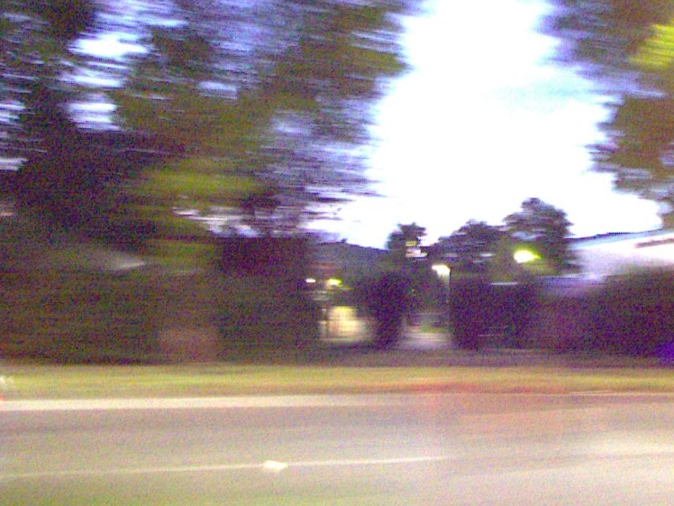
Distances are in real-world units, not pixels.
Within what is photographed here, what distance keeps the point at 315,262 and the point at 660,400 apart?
9.26 metres

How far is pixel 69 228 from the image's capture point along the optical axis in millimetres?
18129

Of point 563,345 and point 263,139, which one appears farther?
point 563,345

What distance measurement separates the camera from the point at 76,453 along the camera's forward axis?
7.75 metres

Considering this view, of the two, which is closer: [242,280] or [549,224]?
[242,280]

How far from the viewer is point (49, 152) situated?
19.9 metres

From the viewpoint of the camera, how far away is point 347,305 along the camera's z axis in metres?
18.4

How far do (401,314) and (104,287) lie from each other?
7000mm

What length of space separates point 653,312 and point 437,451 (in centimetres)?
1455

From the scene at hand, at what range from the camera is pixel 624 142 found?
16.1m

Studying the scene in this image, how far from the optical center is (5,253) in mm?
17134

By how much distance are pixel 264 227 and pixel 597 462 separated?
13132mm

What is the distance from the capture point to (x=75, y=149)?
20080 millimetres

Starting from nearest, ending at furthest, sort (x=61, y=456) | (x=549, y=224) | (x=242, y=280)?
(x=61, y=456)
(x=242, y=280)
(x=549, y=224)

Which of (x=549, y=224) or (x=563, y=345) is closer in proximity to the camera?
(x=563, y=345)

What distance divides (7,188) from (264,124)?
9588 millimetres

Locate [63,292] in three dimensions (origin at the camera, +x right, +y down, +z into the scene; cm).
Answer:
(-483, 70, 1669)

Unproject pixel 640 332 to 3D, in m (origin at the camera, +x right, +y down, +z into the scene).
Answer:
(7.45, 1.86, 20.99)

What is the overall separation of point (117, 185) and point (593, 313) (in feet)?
37.1

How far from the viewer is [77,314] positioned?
1671 cm

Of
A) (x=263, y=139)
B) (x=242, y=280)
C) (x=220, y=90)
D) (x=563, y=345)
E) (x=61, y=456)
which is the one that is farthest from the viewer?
(x=563, y=345)

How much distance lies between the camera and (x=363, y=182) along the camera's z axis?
780 inches

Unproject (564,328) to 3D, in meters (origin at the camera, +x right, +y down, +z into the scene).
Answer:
(5.25, 1.67, 19.93)
